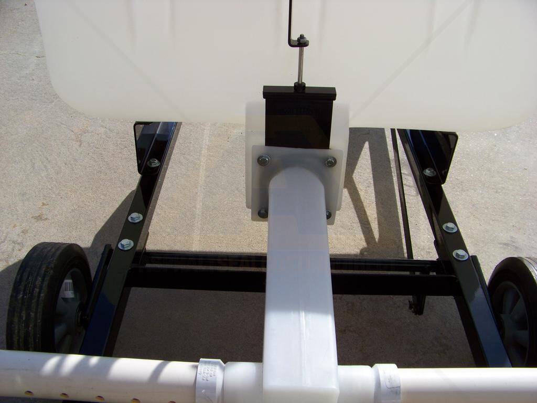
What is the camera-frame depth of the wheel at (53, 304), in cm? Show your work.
Edges: (48, 242), (48, 352)
True size across the view ≈ 20.8 cm
Size in the image = 352 - 242 = 110 px
Focal length ≈ 560 px
Depth = focal length * true size / size in the image = 560 * 20.8 / 110 = 105.9 cm
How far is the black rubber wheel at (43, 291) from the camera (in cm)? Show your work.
Edges: (48, 242), (48, 352)
True size across the view ≈ 20.8 cm
Size in the image = 352 - 242 = 110 px
Depth = focal length * true size / size in the image = 560 * 20.8 / 110 = 105.9 cm
